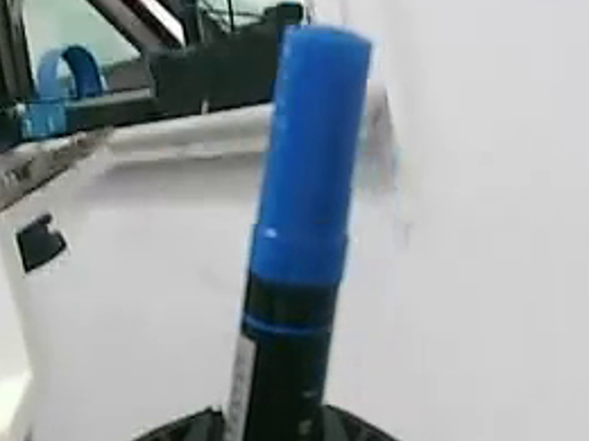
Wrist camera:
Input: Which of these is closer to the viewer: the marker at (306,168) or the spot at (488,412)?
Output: The marker at (306,168).
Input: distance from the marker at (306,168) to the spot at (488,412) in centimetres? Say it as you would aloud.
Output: Fifty-four centimetres.
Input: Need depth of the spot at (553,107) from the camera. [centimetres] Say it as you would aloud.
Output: Fifty-three centimetres.
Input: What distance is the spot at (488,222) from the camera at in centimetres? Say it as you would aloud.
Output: Fifty-nine centimetres.
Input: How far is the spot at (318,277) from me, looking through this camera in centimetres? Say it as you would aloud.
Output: Twelve centimetres.
